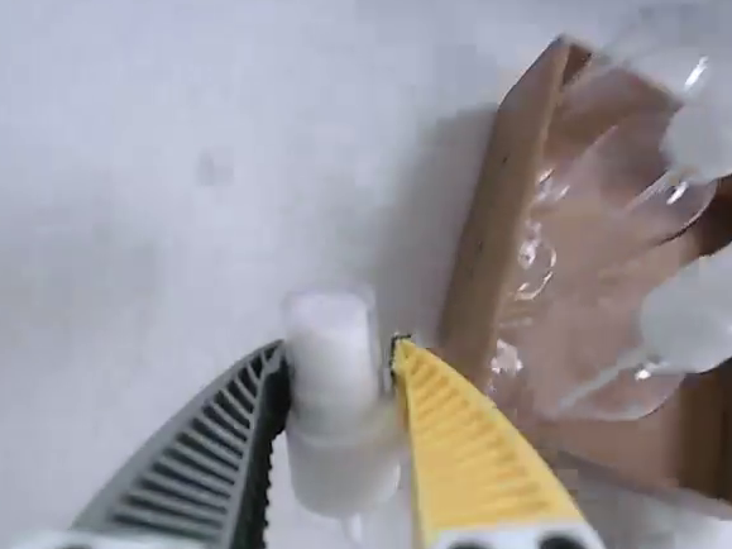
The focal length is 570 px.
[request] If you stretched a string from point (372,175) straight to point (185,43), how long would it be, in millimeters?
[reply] Best guess: 91 mm.
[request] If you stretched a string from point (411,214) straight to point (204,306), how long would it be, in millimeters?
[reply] Best guess: 89 mm.
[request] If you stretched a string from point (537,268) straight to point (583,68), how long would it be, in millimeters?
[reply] Best guess: 79 mm.
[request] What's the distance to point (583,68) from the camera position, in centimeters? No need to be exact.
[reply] 22 cm from the camera.
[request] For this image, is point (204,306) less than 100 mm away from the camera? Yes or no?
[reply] no
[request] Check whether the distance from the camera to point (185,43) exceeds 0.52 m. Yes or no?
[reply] no
